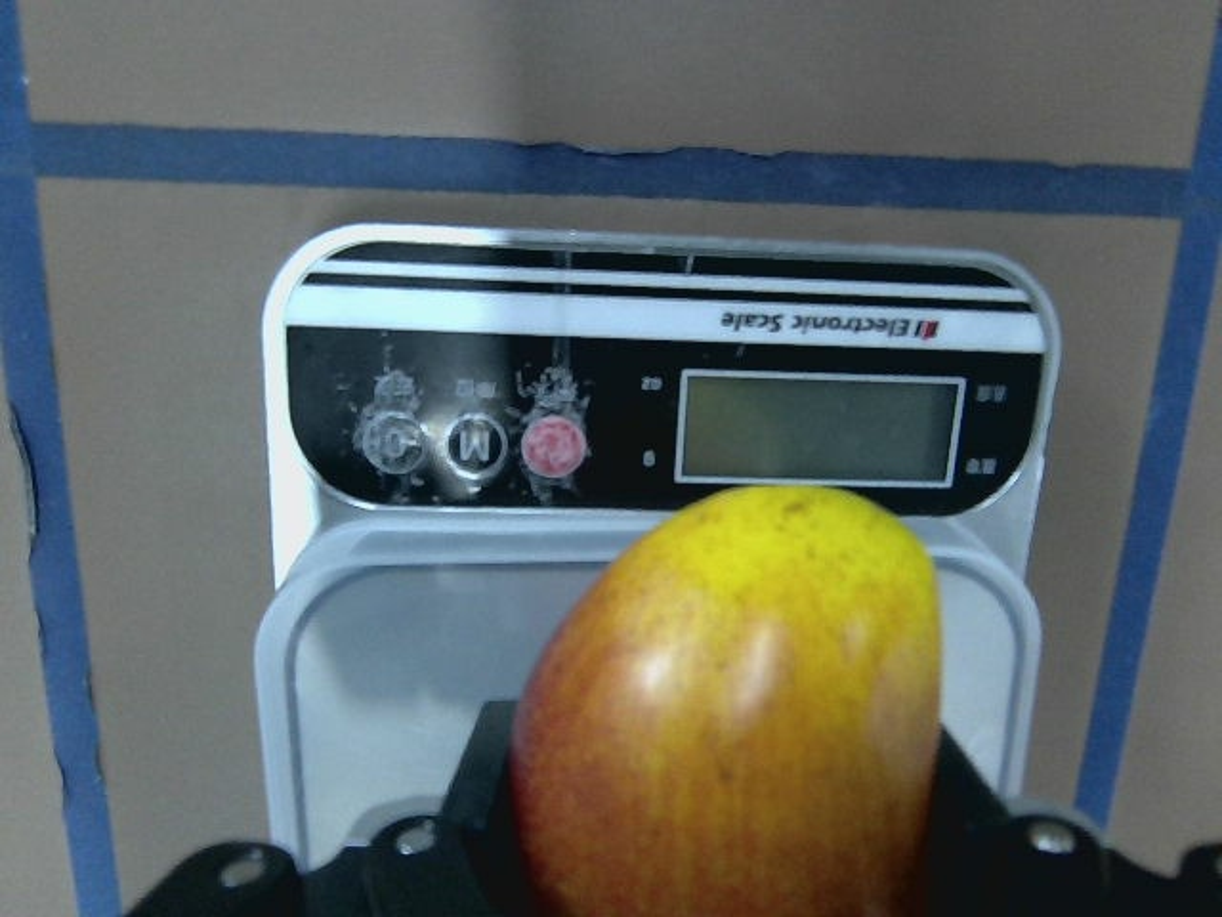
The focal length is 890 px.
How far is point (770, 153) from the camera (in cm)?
17.0
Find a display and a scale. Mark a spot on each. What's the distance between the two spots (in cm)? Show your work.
Display: pixel (863, 430), depth ≈ 16.8 cm
Scale: pixel (499, 402), depth ≈ 16.1 cm
Difference in the image plane ≈ 6.8 cm
Depth difference = 16.8 - 16.1 = 0.7 cm
Straight-line distance = √(difference in the image plane² + depth difference²) = √(6.8² + 0.7²) = 6.8 cm
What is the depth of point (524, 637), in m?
0.16
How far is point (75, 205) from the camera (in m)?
0.16
